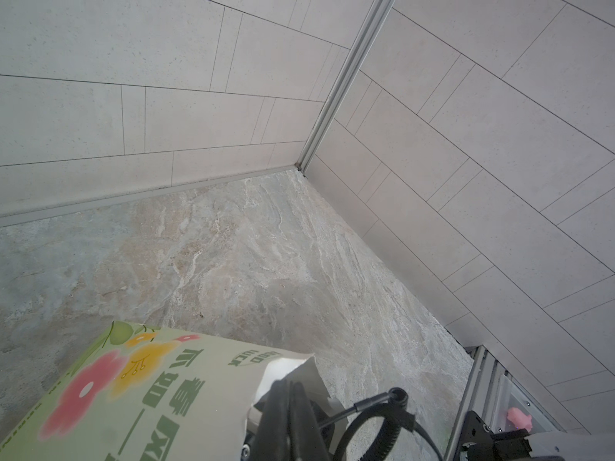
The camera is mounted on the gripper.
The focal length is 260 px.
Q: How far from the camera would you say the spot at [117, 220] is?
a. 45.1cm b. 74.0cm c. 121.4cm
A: a.
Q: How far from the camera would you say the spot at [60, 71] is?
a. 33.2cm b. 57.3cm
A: a.
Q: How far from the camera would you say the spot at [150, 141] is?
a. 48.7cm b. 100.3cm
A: a.
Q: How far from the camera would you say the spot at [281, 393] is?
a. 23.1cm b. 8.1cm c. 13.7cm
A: b.
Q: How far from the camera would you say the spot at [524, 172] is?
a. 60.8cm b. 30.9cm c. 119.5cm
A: a.
